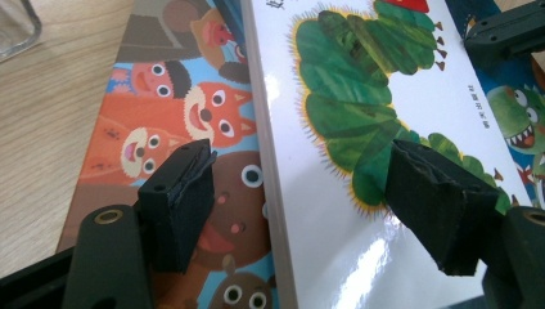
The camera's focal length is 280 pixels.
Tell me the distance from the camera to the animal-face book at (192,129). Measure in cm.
11.2
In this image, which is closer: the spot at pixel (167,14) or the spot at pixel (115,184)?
spot at pixel (115,184)
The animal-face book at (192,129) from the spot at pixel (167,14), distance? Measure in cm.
5.6
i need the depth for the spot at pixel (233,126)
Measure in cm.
11.8
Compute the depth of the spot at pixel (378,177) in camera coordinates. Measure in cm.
9.5
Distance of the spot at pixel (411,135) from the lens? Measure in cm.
10.8
